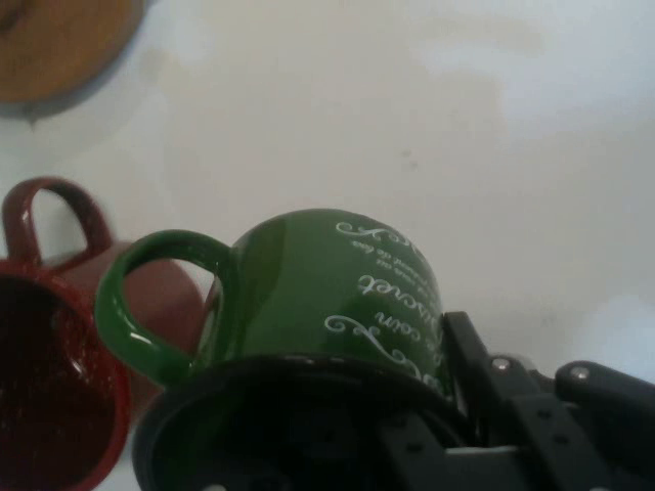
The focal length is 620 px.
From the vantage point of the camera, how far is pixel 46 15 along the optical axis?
0.30 m

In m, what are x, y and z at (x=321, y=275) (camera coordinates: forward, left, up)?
(0.146, 0.001, -0.007)

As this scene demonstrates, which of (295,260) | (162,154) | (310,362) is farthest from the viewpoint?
(162,154)

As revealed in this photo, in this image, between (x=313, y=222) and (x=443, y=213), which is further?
(x=443, y=213)

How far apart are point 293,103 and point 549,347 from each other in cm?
16.5

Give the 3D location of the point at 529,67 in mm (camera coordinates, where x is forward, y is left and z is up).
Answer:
(272, -88, 78)

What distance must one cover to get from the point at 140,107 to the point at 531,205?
0.19m

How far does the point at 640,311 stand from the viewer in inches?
10.95

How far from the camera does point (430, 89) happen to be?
28.1 cm

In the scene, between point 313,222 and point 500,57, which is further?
point 500,57

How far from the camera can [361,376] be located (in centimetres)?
12.1

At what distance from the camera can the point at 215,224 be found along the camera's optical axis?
310mm

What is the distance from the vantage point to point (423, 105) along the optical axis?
0.28 meters

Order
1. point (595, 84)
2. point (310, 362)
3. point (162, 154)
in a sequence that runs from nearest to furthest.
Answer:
1. point (310, 362)
2. point (595, 84)
3. point (162, 154)

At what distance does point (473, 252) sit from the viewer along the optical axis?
0.29 meters

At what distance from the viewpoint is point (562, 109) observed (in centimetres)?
27.2

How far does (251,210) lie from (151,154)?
0.189 feet

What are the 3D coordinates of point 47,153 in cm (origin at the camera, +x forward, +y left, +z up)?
(32.2, 14.4, 4.7)

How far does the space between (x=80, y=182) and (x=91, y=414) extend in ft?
0.39

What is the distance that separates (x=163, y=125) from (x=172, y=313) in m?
0.09

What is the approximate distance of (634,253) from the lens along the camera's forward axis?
27.5 cm

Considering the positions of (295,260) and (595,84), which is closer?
(295,260)

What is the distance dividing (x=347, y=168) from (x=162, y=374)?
167mm
